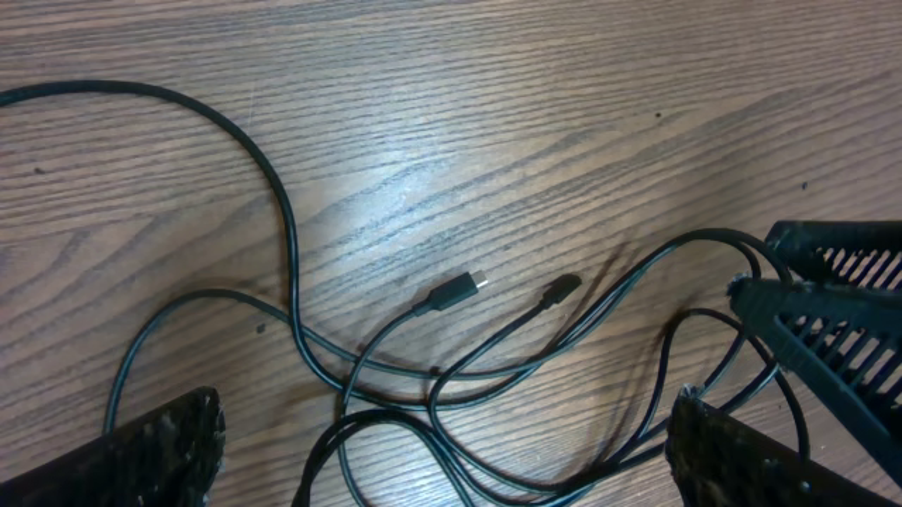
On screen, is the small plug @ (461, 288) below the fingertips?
no

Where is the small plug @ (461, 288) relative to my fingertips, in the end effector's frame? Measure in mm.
6 millimeters to the right, then 57 millimeters down, then 150 millimeters forward

